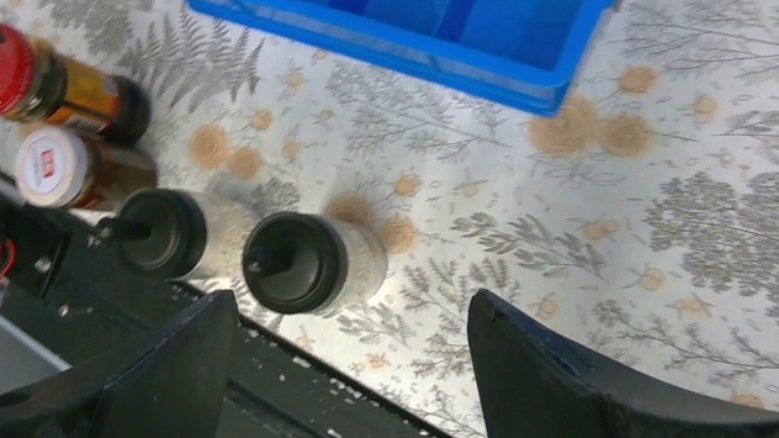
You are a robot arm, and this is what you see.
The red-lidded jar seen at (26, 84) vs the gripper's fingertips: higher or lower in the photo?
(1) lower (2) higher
(2)
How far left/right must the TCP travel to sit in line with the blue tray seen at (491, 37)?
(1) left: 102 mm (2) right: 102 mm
(2)
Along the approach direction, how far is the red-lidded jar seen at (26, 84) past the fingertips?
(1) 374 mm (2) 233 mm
(2)
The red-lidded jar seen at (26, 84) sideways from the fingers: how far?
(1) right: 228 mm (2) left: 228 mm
(2)
